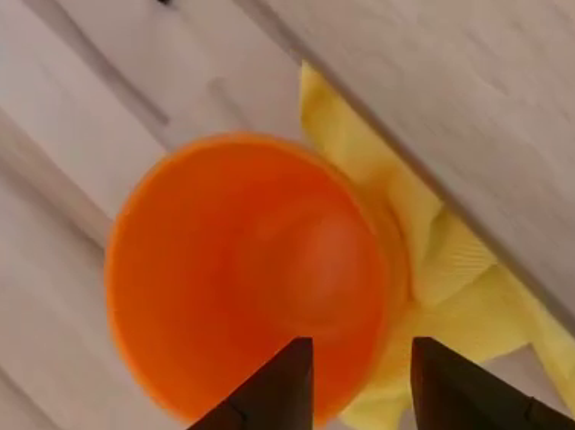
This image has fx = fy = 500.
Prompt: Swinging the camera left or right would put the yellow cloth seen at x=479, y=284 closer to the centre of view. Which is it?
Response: right

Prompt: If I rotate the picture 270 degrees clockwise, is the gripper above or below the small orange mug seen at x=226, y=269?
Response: above

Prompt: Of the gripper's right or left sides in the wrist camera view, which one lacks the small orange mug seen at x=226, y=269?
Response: right

